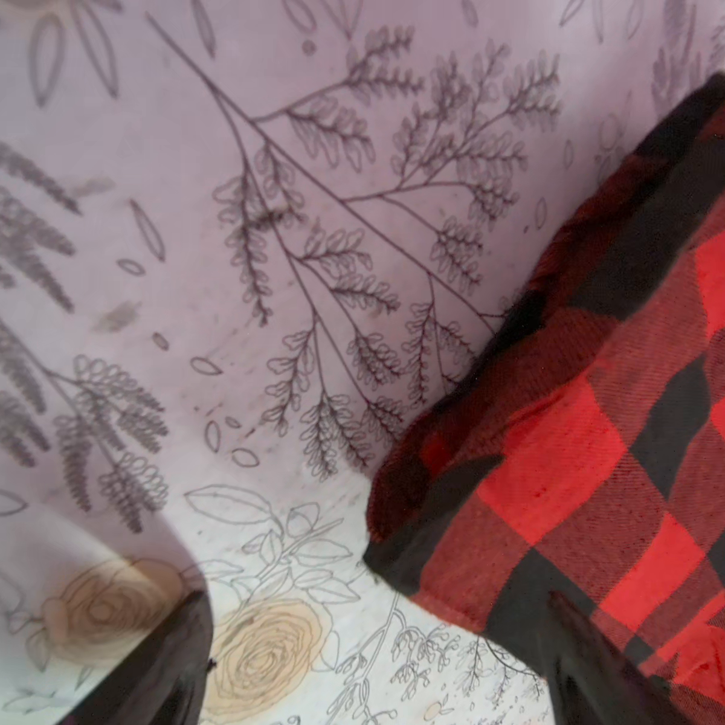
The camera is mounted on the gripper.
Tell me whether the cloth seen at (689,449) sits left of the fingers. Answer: no
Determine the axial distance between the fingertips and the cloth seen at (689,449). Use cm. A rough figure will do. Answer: 4 centimetres
